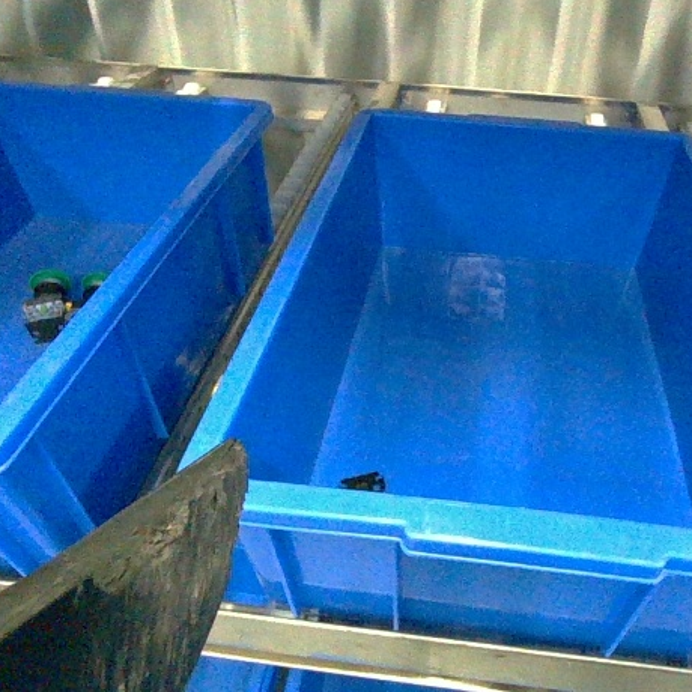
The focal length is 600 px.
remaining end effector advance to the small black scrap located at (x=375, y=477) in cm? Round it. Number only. 29
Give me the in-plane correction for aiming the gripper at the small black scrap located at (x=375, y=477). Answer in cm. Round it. 6 left; 27 down
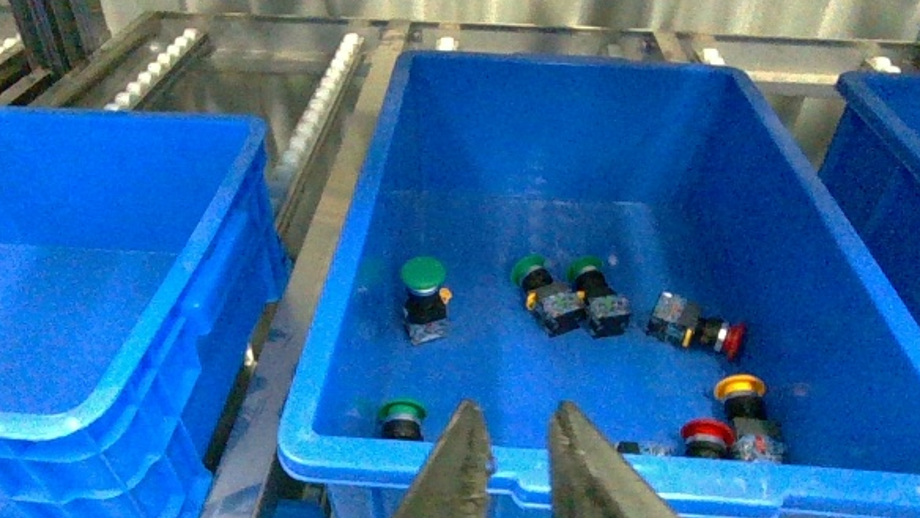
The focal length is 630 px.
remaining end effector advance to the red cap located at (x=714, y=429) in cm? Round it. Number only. 27
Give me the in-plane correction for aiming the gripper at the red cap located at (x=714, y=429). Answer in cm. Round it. 18 right; 25 down
